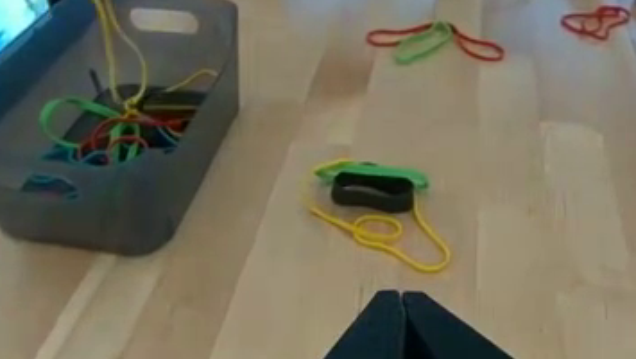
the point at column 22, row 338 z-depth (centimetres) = 32.0
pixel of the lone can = not in this picture
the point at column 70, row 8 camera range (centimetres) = 45.2
